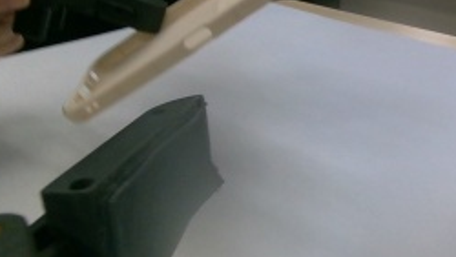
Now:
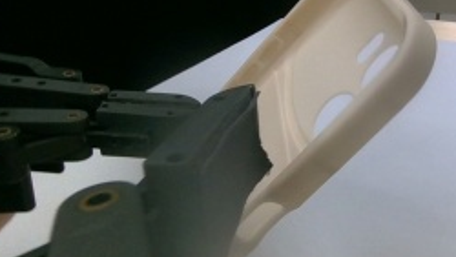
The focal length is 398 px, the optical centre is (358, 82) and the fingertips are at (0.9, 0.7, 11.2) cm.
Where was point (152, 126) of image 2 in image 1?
[137, 6]
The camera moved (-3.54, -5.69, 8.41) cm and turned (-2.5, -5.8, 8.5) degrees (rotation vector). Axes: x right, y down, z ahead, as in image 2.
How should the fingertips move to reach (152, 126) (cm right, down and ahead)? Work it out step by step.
Same point in image 1: (137, 6)
Lens distortion: small
With the camera's turn undone = (137, 6) rotated by (2.5, 5.8, -8.5) degrees = (176, 21)
Parallax in y = 21 - 126 = -105 px
Pixels from centre = 21 - 82 = -61 px
Depth = (focal length · move down - pixels from centre · move ahead) / parallax = (398 · (-5.69) - (-61) · 8.41) / (-105) = (-2264.62 - (-513.01)) / (-105) = -1751.61 / (-105) = 16.7 cm
Right of the camera = (x - centre x) · depth / focal length = (152 - 358) · 16.7 / 398 = -8.6 cm
Down from the camera = (y - centre y) · depth / focal length = (126 - 82) · 16.7 / 398 = 1.8 cm
From the fingertips = (right, down, depth) - fingertips = (-8.6, 1.8, 16.7) - (0.9, 0.7, 11.2) = (-9.5, 1.1, 5.5) cm
Between the fingers? no
